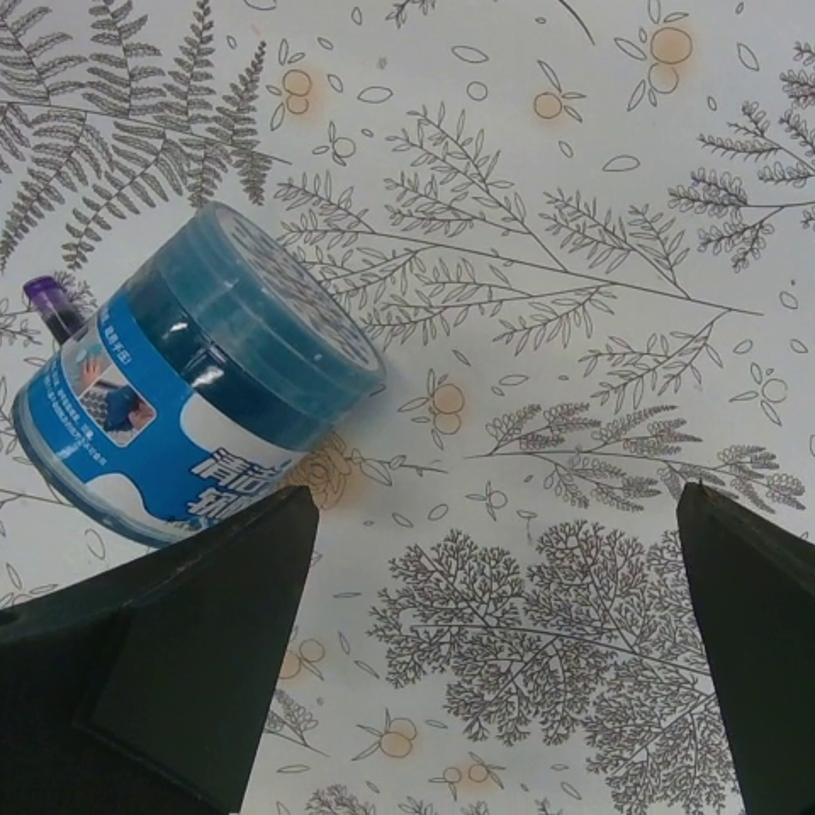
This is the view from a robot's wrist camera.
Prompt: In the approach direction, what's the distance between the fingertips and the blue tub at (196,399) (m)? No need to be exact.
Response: 0.02 m.

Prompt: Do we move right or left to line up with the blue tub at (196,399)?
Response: Left.

